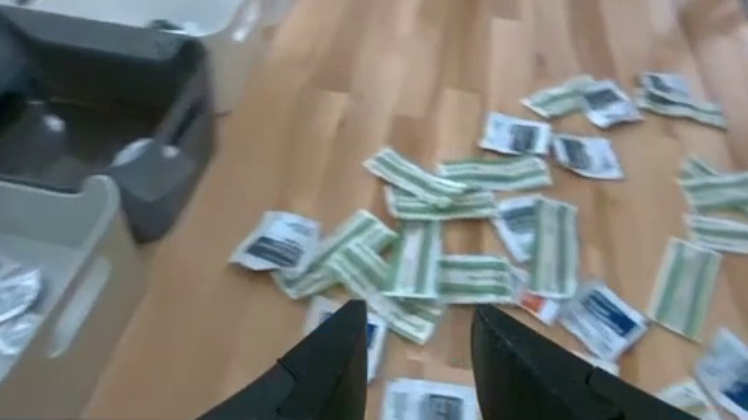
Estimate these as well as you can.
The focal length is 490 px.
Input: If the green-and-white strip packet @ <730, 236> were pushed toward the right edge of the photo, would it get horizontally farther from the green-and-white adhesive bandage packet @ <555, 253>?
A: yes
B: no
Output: A
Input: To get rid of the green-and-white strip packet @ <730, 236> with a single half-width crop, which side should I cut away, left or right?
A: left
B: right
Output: B
